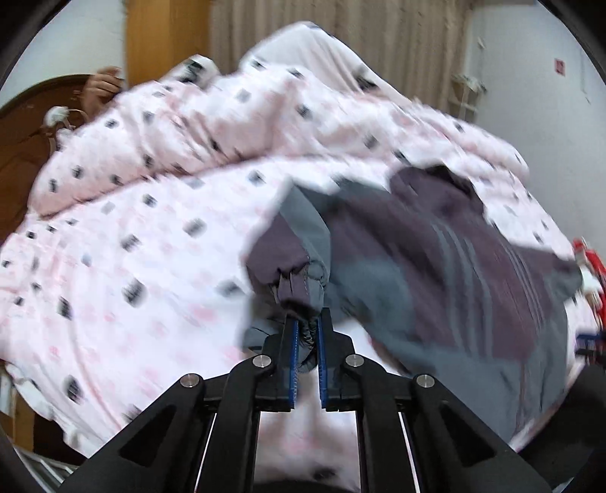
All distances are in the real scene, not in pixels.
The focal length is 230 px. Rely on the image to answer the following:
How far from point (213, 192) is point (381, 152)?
37.2 cm

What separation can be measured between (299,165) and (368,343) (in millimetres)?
377

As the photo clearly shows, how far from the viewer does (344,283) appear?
212 mm

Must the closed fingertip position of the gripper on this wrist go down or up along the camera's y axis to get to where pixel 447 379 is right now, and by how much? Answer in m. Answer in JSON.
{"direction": "down", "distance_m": 0.069}

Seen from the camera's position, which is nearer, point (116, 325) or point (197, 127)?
point (116, 325)

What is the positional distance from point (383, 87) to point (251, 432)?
99.0cm

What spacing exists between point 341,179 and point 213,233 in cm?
25.2

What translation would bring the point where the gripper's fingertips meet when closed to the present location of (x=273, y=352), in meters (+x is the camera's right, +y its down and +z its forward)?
(-0.012, 0.003, -0.043)

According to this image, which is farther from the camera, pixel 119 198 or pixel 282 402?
pixel 119 198

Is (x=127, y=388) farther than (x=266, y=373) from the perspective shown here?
Yes

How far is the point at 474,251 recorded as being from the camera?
0.230 metres

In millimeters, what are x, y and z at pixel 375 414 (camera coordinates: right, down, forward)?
(20, 45, 53)

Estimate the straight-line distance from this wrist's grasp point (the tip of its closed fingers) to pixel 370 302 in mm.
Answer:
94

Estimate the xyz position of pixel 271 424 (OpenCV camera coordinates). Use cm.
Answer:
(-2.6, 13.1, 14.7)

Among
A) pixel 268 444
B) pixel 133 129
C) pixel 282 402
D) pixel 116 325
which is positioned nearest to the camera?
pixel 282 402

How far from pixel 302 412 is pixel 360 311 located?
103 millimetres

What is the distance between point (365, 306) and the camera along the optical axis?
0.202 meters

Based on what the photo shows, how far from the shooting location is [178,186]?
1.371 ft

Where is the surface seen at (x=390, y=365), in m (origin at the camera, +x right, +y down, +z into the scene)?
(0.076, 0.095, 0.179)

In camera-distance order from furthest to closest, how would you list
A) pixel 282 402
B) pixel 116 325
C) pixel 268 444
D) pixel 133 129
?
pixel 133 129 > pixel 116 325 > pixel 268 444 > pixel 282 402

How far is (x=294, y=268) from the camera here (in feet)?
0.434

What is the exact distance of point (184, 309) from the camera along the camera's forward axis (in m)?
0.218

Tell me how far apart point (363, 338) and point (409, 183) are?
30.8 cm

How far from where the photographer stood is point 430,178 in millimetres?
389

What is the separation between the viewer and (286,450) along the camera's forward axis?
0.135m

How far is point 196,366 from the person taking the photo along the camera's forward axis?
172mm

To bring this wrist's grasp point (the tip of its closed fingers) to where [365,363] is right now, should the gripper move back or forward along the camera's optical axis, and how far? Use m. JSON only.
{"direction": "back", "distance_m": 0.054}
